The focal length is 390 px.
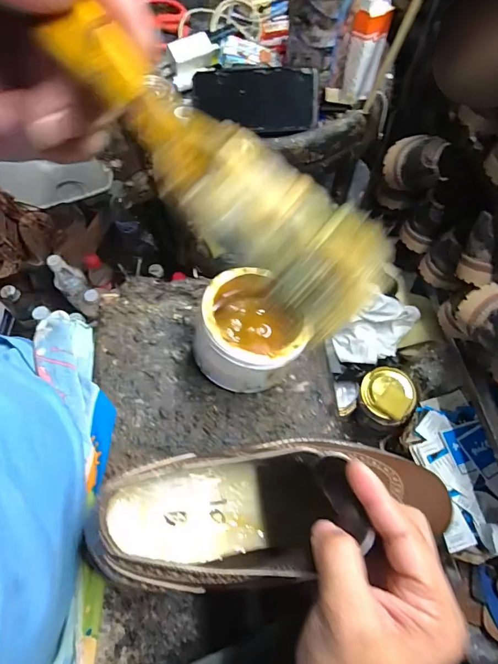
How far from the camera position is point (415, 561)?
200 millimetres

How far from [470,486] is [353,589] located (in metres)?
0.59

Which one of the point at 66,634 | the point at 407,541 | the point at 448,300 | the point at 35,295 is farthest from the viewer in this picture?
the point at 35,295

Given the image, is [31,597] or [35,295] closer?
[31,597]

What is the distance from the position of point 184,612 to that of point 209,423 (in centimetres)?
15.2

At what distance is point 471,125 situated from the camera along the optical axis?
0.55m

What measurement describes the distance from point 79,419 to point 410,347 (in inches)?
25.49

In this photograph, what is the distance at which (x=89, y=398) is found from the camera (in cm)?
36.7

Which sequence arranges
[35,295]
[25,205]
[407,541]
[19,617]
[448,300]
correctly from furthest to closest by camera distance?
[25,205] > [35,295] > [448,300] > [19,617] > [407,541]

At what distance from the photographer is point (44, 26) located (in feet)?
0.39

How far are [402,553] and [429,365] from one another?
22.51 inches

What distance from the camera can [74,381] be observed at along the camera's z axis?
36.9 centimetres

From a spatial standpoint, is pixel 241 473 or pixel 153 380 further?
pixel 153 380

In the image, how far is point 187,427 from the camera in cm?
37.3

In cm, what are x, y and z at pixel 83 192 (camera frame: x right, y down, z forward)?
(-48.2, -40.6, 112.0)

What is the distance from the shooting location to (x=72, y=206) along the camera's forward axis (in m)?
1.11

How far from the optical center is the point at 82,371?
38.2cm

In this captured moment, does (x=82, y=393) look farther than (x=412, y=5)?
No

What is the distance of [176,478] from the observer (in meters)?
0.30

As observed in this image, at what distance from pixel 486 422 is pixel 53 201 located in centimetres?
118.3

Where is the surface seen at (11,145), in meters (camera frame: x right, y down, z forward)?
(-0.104, -0.082, 0.168)

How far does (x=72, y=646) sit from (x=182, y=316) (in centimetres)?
29.5

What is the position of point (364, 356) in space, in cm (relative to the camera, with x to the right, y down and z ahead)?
(23.0, 4.9, 76.2)
